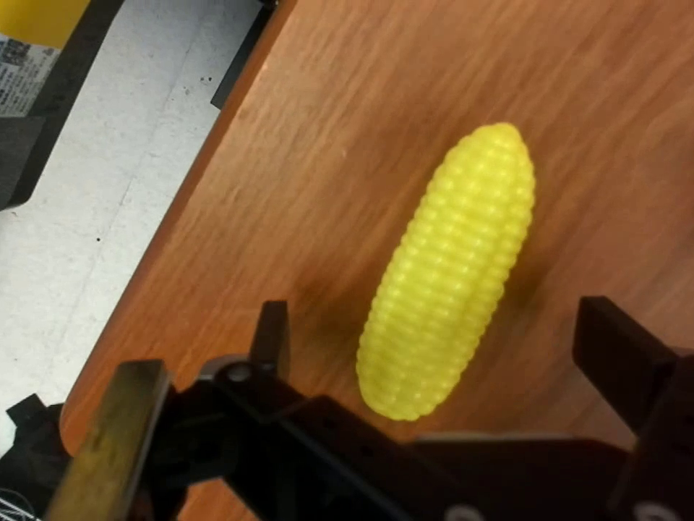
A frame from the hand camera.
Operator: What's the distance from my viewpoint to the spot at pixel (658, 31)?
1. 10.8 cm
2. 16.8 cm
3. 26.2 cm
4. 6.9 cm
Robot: 2
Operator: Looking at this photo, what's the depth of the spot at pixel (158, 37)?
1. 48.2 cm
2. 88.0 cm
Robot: 2
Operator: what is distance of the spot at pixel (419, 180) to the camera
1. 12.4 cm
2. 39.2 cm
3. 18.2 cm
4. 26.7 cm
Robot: 3
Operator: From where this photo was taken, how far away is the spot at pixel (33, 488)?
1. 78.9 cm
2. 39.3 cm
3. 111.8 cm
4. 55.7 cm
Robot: 3
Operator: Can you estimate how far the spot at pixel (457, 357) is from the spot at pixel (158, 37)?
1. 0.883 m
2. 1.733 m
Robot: 1
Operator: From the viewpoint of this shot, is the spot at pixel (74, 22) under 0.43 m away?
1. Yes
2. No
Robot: 1
